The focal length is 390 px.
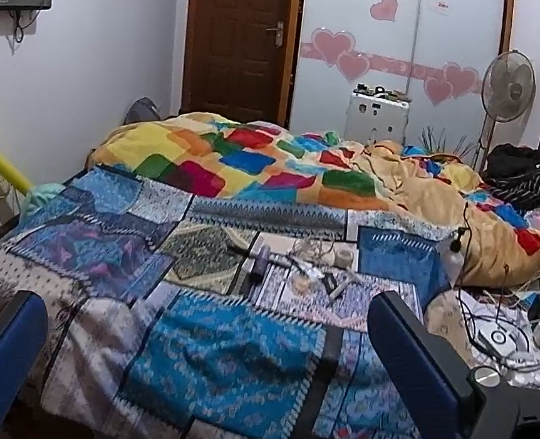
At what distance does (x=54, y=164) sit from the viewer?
1.634 m

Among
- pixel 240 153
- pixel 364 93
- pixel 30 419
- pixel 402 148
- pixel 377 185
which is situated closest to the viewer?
pixel 30 419

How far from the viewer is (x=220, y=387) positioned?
0.519 m

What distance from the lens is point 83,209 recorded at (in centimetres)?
78.8

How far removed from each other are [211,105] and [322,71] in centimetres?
115.7

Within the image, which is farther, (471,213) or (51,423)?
(471,213)

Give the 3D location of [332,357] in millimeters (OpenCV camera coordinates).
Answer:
(98, 203, 543)

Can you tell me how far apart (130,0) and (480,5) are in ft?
7.699

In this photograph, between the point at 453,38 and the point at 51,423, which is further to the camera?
the point at 453,38

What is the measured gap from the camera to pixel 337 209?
921 millimetres

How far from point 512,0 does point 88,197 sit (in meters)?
2.858

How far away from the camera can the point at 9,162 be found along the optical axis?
128.5cm

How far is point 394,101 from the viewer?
2087mm

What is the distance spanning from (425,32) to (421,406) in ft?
8.732

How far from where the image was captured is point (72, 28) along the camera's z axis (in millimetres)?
1496

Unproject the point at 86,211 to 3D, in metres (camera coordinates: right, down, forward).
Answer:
(-0.402, -0.013, 0.780)

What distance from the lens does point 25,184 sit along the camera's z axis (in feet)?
4.214

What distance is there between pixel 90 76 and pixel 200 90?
4.674 feet

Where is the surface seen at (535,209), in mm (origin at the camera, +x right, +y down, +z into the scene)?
(1117, -13, 1329)

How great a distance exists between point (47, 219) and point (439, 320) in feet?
2.714

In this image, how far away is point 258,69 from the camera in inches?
117.42

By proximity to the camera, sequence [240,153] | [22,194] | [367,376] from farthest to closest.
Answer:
[22,194] > [240,153] > [367,376]

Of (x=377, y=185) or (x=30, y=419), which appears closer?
(x=30, y=419)
